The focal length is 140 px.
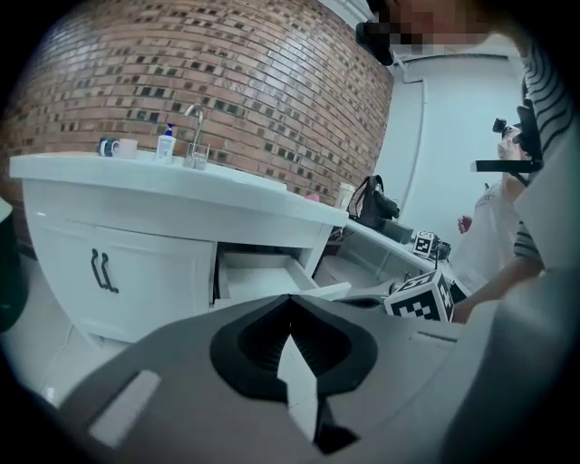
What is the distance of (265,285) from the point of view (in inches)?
15.24

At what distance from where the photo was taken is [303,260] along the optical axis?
0.46m

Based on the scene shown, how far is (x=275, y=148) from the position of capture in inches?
27.29

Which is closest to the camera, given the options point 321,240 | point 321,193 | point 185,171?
point 185,171

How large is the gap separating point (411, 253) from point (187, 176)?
27.92 inches

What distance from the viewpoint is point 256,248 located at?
1.489 feet

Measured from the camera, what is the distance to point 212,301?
34.5 centimetres

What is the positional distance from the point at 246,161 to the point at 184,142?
32.4cm

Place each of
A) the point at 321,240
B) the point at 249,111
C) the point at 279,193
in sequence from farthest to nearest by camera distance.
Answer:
the point at 249,111 > the point at 321,240 > the point at 279,193

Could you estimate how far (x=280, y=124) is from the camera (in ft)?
2.12

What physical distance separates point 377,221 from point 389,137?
3.330ft

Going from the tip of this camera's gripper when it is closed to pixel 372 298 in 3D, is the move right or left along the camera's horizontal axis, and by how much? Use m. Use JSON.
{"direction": "right", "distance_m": 0.144}

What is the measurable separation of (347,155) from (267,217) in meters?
0.98

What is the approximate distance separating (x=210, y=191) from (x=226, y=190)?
0.03 metres

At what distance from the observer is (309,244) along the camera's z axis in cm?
41.7

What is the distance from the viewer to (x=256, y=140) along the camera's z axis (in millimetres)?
632

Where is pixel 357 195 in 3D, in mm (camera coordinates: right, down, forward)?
(466, -245, 870)

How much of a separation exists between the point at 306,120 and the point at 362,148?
582mm

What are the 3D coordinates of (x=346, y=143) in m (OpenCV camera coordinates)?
(0.431, -0.663, 0.892)

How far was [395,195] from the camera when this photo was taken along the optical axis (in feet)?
3.25

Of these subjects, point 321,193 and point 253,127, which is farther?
point 321,193

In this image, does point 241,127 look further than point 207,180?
Yes

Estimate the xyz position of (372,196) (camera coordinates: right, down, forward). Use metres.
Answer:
(0.494, -0.207, 0.728)

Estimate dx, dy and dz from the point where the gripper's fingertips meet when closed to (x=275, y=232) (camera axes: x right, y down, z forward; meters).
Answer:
(-0.045, -0.049, 0.232)

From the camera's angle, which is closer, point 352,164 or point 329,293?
point 329,293

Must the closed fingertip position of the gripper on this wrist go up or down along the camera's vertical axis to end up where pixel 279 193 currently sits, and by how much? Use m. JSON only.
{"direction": "up", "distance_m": 0.130}

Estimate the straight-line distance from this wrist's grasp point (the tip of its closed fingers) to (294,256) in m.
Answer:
0.38
